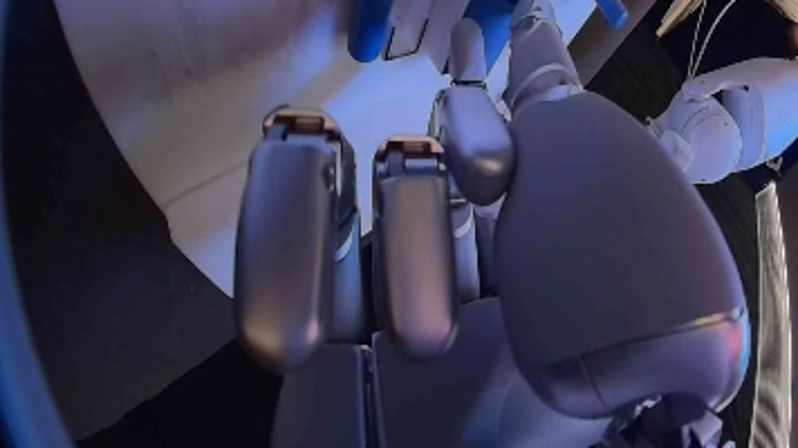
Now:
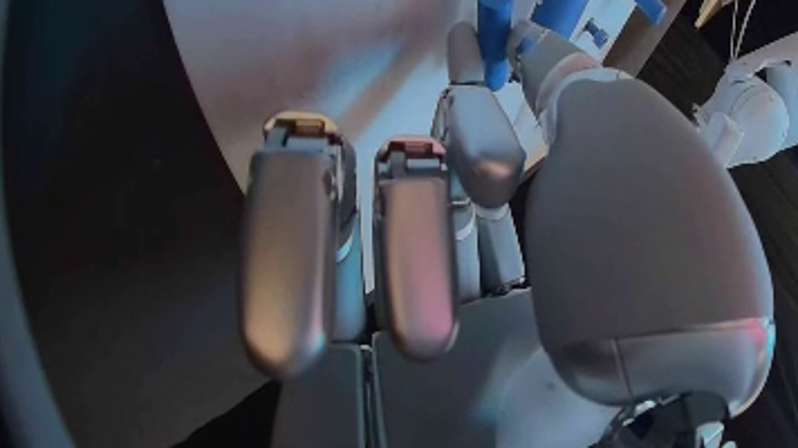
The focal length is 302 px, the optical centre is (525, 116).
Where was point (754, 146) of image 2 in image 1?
[705, 167]
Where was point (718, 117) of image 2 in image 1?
[669, 135]
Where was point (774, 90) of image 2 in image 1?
[729, 114]
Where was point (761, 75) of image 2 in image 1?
[717, 96]
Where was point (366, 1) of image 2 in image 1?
out of view
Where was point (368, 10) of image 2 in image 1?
out of view
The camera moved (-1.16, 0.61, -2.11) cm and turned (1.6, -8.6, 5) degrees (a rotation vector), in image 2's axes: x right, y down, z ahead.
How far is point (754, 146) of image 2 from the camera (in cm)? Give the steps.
In image 1: (705, 167)
Lens distortion: too large to triangulate
Depth by eye ≈ 31.8 cm
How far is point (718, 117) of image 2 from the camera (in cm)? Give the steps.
In image 1: (669, 135)
Lens distortion: too large to triangulate
Depth by eye ≈ 32.9 cm
